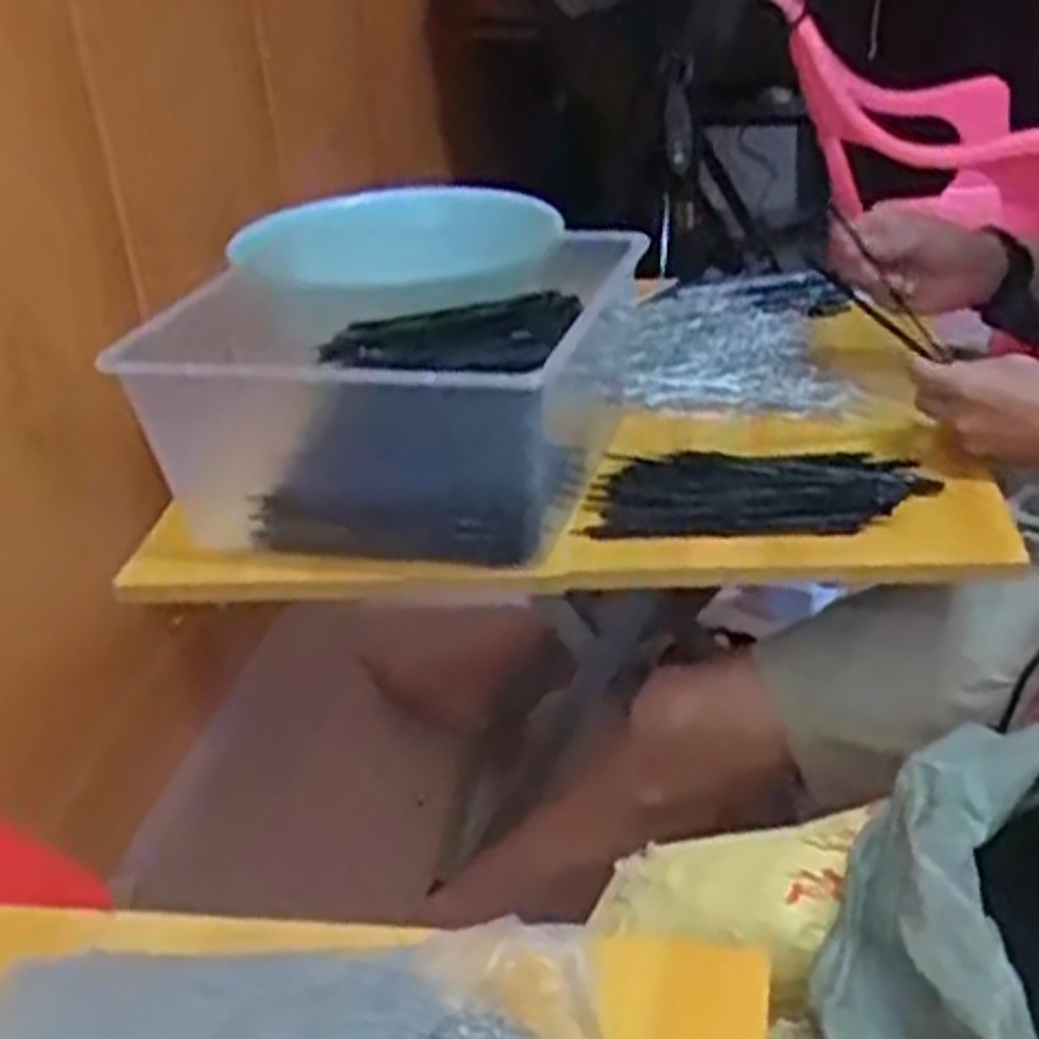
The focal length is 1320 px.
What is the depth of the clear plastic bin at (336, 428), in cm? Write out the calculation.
Edges: (96, 362), (631, 303)
True span: about 36.5 cm
Apparent span = sqrt((631 - 96)^2 + (362 - 303)^2) = 538 px
Depth = focal length * true span / apparent span = 1320 * 36.5 / 538 = 89.6 cm
